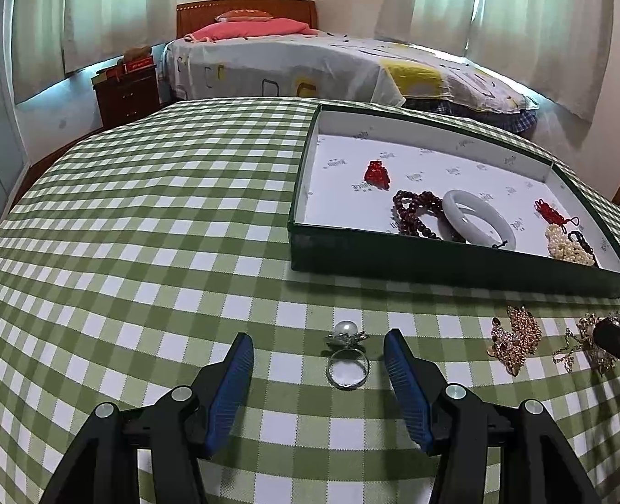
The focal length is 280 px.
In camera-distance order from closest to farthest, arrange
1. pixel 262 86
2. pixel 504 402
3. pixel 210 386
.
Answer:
pixel 210 386, pixel 504 402, pixel 262 86

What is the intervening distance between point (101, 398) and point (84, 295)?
7.4 cm

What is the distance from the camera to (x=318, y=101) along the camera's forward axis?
1.319 feet

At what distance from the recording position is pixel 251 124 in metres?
0.32

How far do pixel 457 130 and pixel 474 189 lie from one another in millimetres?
87

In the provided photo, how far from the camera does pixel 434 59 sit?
40.70 inches

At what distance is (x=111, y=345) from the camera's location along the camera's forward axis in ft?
0.39

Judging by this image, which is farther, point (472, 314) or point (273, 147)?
point (273, 147)

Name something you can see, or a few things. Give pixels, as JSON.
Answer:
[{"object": "silver pearl ring", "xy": [346, 361]}]

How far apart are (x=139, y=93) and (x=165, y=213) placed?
1.96 metres

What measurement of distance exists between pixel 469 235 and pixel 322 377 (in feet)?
0.42

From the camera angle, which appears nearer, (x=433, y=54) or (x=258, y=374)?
(x=258, y=374)

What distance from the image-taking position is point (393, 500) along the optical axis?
3.01 inches

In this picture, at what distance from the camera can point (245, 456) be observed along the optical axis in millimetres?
90

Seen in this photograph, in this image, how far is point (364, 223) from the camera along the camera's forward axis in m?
0.19

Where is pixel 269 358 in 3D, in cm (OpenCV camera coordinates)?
(-1.9, 4.9, 12.3)

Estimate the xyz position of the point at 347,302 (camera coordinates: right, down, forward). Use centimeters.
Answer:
(2.0, 2.7, 14.7)

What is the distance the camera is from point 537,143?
121.6 centimetres
